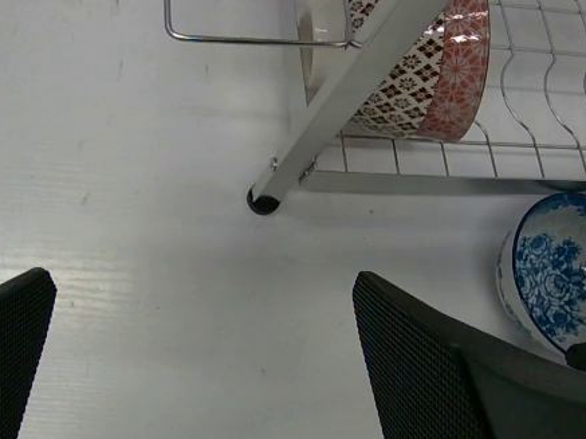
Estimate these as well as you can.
1. Is the blue-white bowl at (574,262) at a distance of less than 20 centimeters from the tips of the gripper fingers? Answer yes or no.
no
